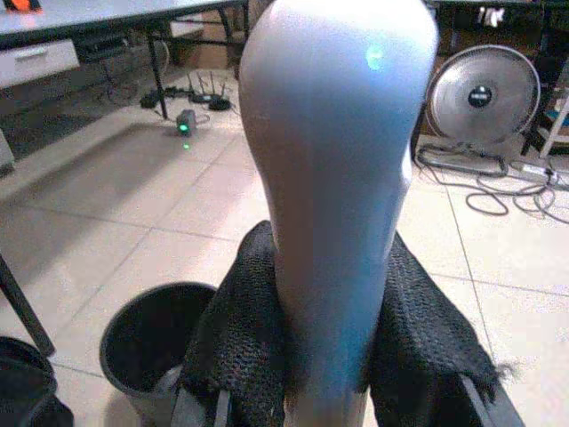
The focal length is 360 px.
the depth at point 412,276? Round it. ~7 cm.
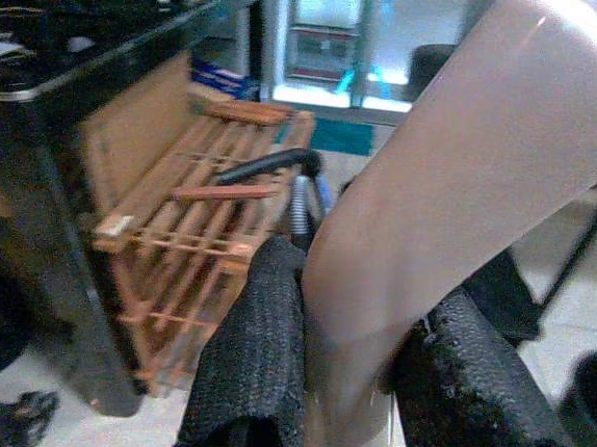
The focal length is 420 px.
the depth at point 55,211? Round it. ~59 cm.
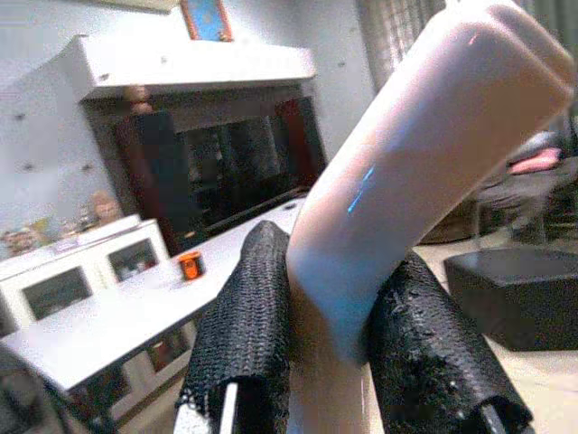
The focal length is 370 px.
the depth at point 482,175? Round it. ~7 cm.
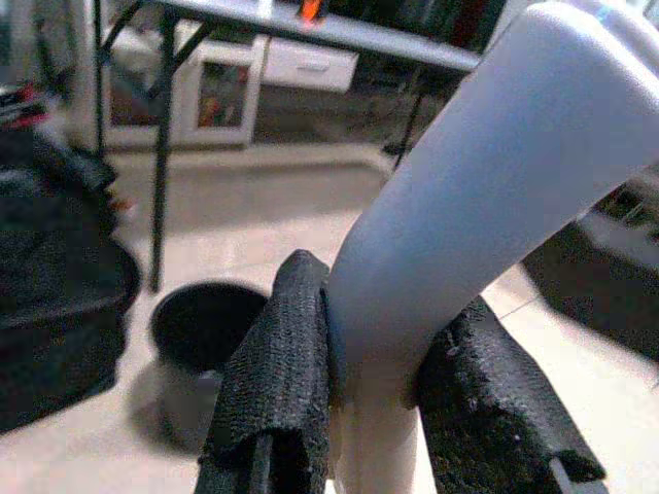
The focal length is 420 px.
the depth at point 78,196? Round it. ~100 cm.
